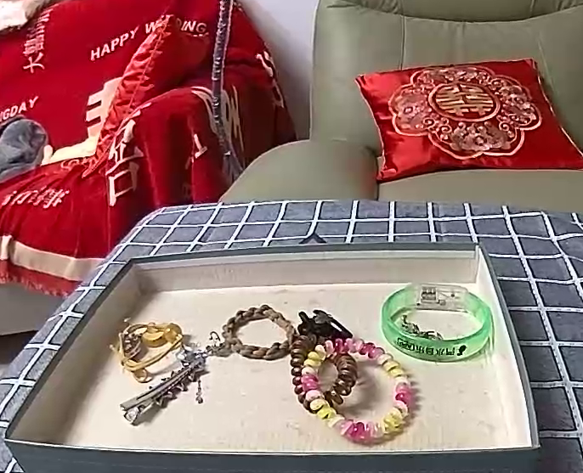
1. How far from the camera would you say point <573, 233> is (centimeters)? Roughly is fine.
Roughly 46 centimeters
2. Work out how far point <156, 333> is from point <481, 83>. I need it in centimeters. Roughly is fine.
Roughly 93 centimeters
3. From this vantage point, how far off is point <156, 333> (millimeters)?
Roughly 370 millimeters
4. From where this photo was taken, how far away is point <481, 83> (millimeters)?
Roughly 1046 millimeters
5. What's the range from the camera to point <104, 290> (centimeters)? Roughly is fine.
Roughly 39 centimeters
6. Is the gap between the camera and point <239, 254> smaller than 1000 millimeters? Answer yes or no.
Yes
